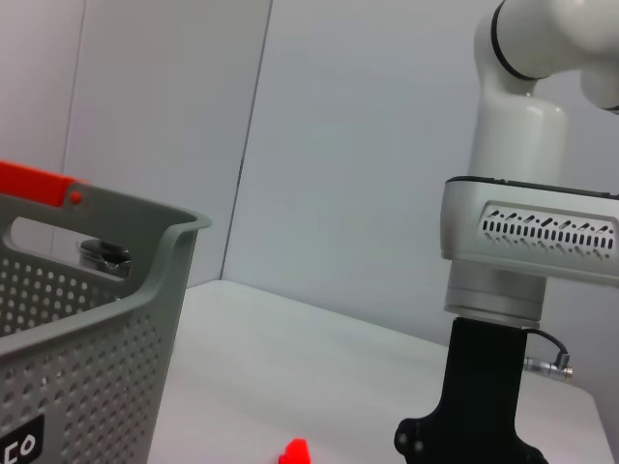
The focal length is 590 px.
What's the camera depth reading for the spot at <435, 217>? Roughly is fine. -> 89 centimeters
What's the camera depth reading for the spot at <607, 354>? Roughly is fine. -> 84 centimeters
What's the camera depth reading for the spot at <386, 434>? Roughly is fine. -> 57 centimeters
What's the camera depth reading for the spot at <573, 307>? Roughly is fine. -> 85 centimeters
